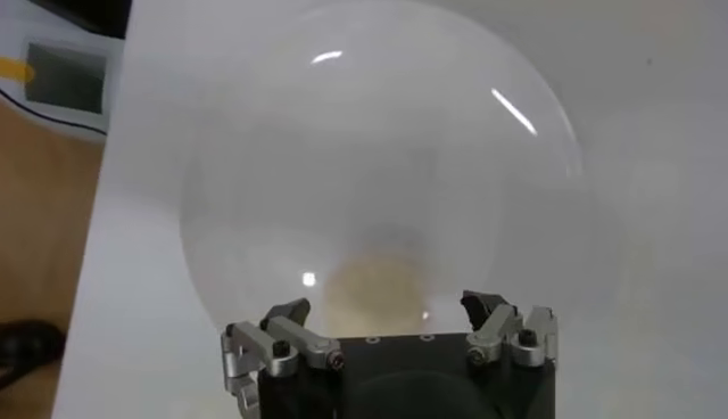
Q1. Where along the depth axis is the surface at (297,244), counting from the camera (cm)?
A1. The camera is 30.3 centimetres from the surface at (297,244).

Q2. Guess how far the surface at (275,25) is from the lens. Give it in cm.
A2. About 31.1 centimetres.

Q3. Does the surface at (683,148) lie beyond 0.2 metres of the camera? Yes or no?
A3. Yes

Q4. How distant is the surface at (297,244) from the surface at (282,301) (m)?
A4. About 0.047 metres apart.

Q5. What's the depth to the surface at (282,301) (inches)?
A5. 11.8 inches from the camera.

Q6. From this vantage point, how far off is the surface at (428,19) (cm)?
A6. It's about 29.9 centimetres away.

